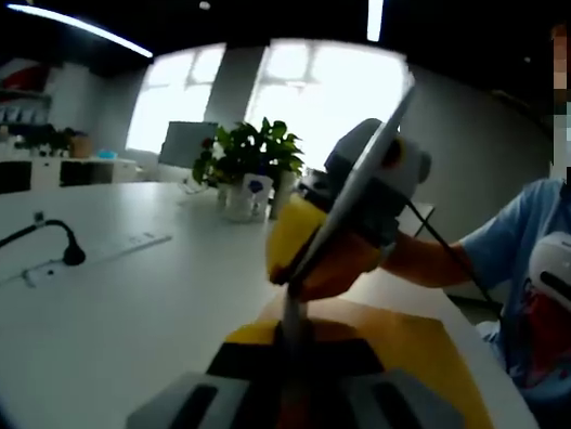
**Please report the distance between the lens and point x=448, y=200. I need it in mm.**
About 2041 millimeters.

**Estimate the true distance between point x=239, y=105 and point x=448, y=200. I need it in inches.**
About 107 inches.

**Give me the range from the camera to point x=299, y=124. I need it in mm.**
About 2483 millimeters.

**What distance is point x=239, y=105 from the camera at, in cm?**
About 259 centimeters.

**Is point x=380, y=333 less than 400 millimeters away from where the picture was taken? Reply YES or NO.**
YES.

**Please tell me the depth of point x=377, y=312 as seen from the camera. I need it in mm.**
About 219 millimeters.

